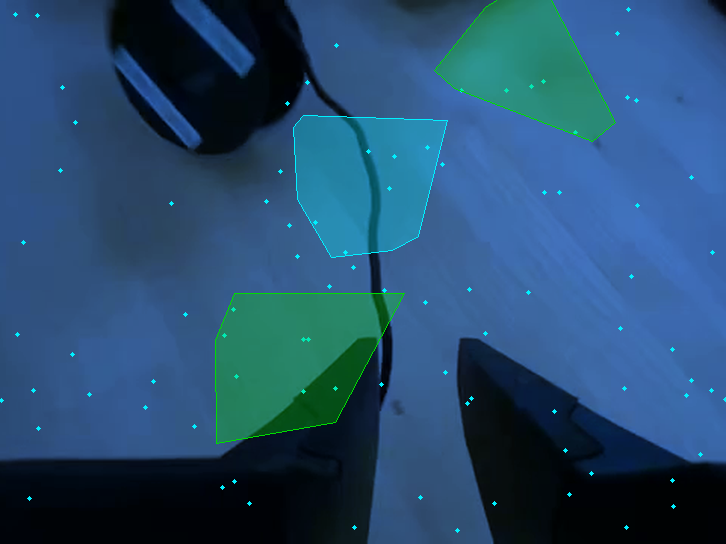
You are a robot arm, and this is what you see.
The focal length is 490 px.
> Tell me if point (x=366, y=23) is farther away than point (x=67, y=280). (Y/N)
Y
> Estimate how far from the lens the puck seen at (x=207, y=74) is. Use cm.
17.8
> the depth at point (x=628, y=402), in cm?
19.5
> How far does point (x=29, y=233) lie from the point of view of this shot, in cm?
19.4
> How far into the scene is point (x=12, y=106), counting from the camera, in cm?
21.7
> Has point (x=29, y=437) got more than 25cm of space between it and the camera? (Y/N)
N
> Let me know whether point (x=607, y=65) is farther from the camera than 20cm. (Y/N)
Y
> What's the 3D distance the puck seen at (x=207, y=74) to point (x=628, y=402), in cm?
20.6
